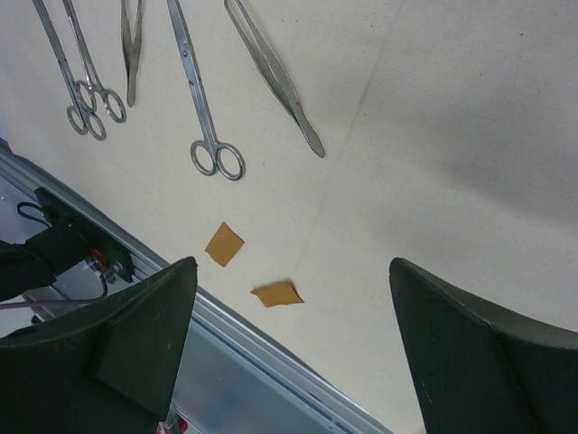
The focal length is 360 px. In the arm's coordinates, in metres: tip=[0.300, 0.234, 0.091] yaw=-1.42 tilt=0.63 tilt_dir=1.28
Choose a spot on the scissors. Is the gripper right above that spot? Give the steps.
Scissors: pixel (209, 144)
Spot straight below the gripper: (368, 187)
Offset right in the picture ~ -0.124 m
Offset up in the picture ~ -0.002 m
Picture right, in the arm's axes = (cos(yaw), sin(yaw)) = (cos(-1.42), sin(-1.42)) = (0.150, -0.989)
Picture up, in the arm's axes = (-sin(yaw), cos(yaw)) = (0.989, 0.150)
Move = offset right * picture right + offset up * picture up = -0.124 * (0.150, -0.989) + (-0.002) * (0.989, 0.150) = (-0.021, 0.122) m
Target = tip + move = (0.300, 0.234) + (-0.021, 0.122) = (0.279, 0.356) m
Length of the move = sqrt((-0.021)**2 + 0.122**2) = 0.124 m
Lined up (within 0.02 m)? 0.124 >= 0.02, so no
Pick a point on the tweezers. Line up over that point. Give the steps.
Tweezers: pixel (267, 63)
Spot straight below the gripper: (368, 187)
Offset right in the picture ~ -0.063 m
Offset up in the picture ~ 0.060 m
Picture right, in the arm's axes = (cos(yaw), sin(yaw)) = (cos(-1.42), sin(-1.42)) = (0.150, -0.989)
Picture up, in the arm's axes = (-sin(yaw), cos(yaw)) = (0.989, 0.150)
Move = offset right * picture right + offset up * picture up = -0.063 * (0.150, -0.989) + 0.060 * (0.989, 0.150) = (0.050, 0.071) m
Target = tip + move = (0.300, 0.234) + (0.050, 0.071) = (0.350, 0.305) m
Length of the move = sqrt(0.050**2 + 0.071**2) = 0.087 m
Lined up already (within 0.02 m)? 0.087 >= 0.02, so no
